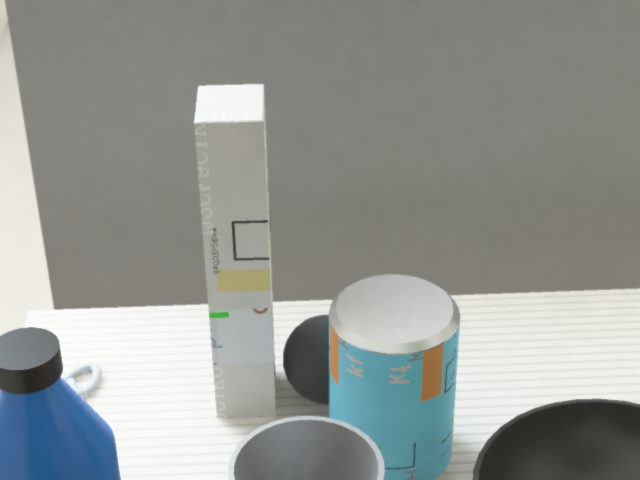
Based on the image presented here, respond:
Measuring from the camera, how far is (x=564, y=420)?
0.717 metres

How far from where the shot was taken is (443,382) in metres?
0.687

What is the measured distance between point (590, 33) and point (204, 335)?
366 mm

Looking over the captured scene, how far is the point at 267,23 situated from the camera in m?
0.907

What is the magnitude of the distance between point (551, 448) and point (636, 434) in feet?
0.164

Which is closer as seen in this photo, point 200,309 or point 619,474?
point 619,474

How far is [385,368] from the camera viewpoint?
2.192 feet

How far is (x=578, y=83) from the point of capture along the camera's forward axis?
945mm

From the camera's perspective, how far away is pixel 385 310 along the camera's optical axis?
688mm

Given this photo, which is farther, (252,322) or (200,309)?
(200,309)

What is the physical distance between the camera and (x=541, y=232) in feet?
3.338

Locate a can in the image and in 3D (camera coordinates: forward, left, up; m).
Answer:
[397, 370], at (0.668, -0.042, -0.071)

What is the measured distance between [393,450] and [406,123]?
1.095ft

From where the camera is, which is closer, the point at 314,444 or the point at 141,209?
the point at 314,444

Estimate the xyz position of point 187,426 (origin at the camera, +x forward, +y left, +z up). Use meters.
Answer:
(0.774, 0.083, -0.117)

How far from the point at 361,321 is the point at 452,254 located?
358 millimetres

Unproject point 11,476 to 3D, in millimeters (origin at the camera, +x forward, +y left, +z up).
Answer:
(529, 133, -102)

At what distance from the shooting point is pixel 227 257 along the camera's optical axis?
71.3 cm
